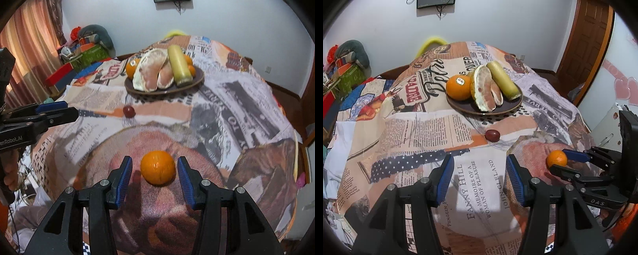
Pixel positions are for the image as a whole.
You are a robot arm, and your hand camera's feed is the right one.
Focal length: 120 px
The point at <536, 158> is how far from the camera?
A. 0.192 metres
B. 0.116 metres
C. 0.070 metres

A

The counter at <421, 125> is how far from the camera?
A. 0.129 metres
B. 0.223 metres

B

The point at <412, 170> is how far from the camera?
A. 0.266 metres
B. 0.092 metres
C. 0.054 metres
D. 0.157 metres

D

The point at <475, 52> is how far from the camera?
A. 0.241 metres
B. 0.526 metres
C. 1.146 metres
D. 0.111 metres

B

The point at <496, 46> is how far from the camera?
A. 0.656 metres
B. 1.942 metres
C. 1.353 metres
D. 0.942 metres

C

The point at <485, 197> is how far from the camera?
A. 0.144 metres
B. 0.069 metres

A

